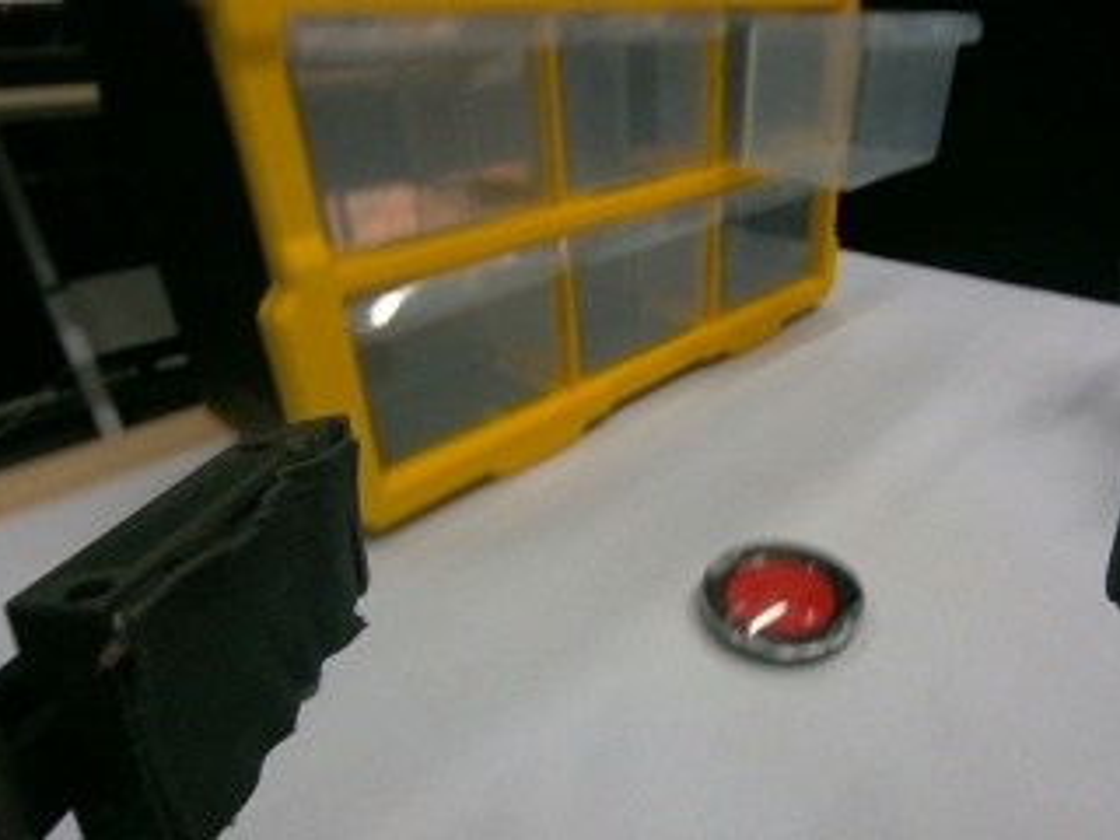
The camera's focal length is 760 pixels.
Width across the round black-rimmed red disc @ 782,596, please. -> Approximately 2.4 inches
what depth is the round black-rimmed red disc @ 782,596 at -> Approximately 11.3 inches
